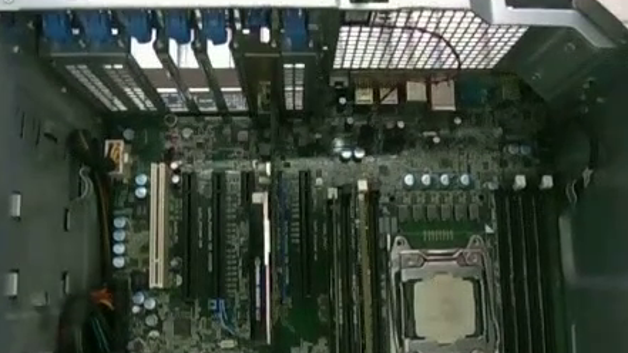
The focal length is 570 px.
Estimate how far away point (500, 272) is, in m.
0.410
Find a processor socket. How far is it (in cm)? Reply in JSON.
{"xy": [442, 323], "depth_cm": 39.6}
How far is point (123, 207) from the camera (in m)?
0.396
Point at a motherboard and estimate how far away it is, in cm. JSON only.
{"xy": [341, 276], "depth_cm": 40.1}
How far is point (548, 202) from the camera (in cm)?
41.7
